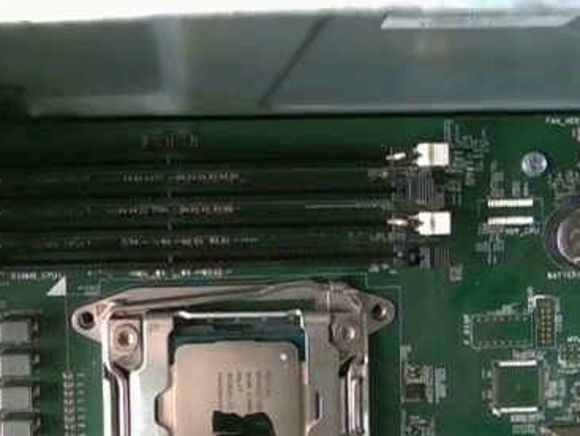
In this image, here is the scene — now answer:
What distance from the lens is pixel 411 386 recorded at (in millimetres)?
211

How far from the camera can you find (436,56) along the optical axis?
129 mm

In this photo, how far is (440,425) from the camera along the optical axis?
213 millimetres

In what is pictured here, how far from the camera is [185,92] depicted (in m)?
0.163

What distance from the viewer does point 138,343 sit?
0.191 meters

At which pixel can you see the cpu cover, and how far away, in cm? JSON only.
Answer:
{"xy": [138, 397], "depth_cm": 19.1}

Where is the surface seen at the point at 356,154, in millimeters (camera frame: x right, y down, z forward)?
(21, -21, 204)

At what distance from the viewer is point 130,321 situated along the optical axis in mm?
190

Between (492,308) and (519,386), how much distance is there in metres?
0.027

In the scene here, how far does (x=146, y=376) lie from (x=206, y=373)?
1.9 cm

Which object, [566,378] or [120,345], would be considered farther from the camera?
[566,378]

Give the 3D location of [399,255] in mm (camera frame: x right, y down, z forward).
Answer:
(33, 11, 203)

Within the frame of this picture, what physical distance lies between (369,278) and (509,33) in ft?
0.357

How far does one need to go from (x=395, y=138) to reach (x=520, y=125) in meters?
0.042

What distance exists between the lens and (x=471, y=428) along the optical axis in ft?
0.705

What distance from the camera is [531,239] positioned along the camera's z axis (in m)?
0.216
